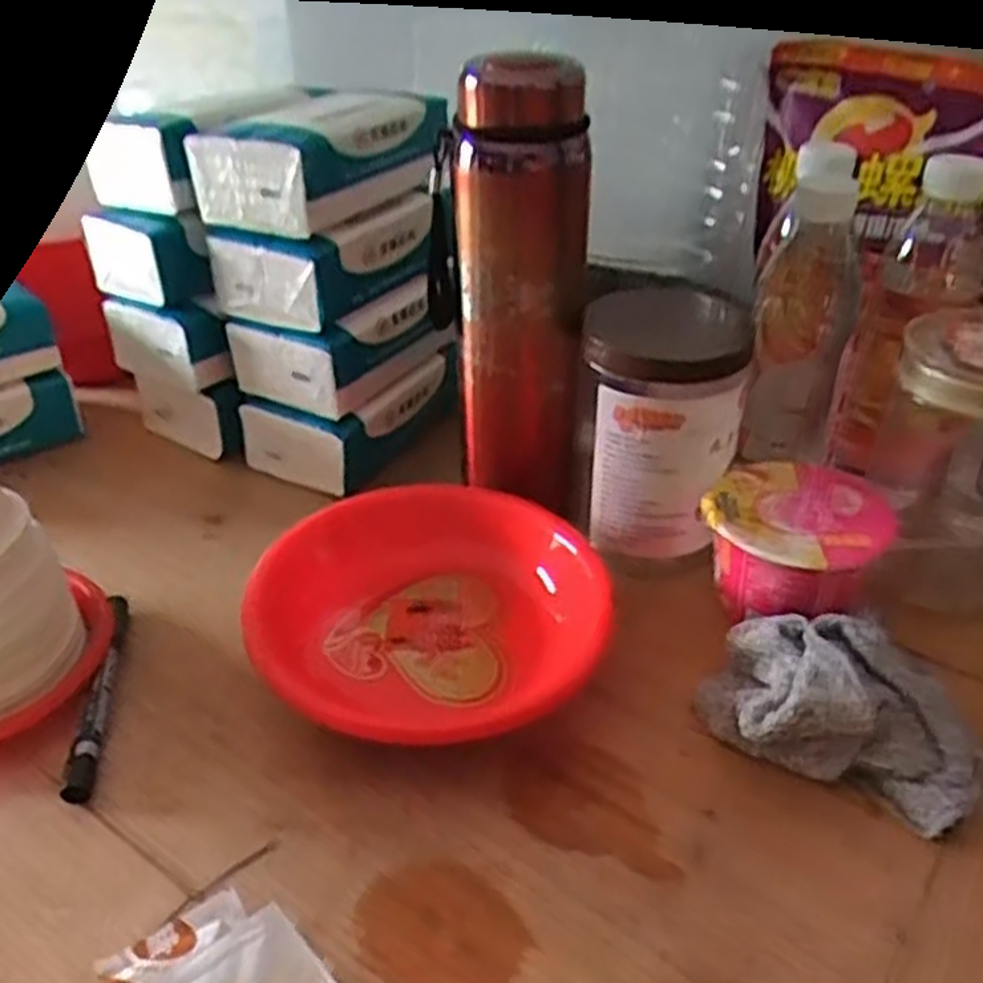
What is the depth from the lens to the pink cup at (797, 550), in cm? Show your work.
Edge pixels: (701, 518), (898, 519)
Actual size across the line of sight ≈ 11.4 cm
Size in pixels = √((898 − 701)² + (519 − 518)²) = 197 px
Focal length ≈ 960 px
Depth = focal length × actual size ÷ size in pixels = 960 × 11.4 ÷ 197 = 55.6 cm
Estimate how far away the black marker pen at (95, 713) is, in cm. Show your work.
Edge pixels: (124, 596), (72, 804)
Actual size across the line of sight ≈ 11.3 cm
Size in pixels = √((124 − 72)² + (804 − 596)²) = 214 px
Depth = focal length × actual size ÷ size in pixels = 960 × 11.3 ÷ 214 = 50.7 cm
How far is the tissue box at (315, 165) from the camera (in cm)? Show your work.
Edge pixels: (194, 196), (447, 120)
Actual size across the line of sight ≈ 16.9 cm
Size in pixels = √((447 − 194)² + (196 − 120)²) = 264 px
Depth = focal length × actual size ÷ size in pixels = 960 × 16.9 ÷ 264 = 61.5 cm
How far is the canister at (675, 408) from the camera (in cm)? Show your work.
Edge pixels: (670, 287), (659, 562)
Actual size across the line of sight ≈ 16.7 cm
Size in pixels = √((670 − 659)² + (562 − 287)²) = 275 px
Depth = focal length × actual size ÷ size in pixels = 960 × 16.7 ÷ 275 = 58.3 cm
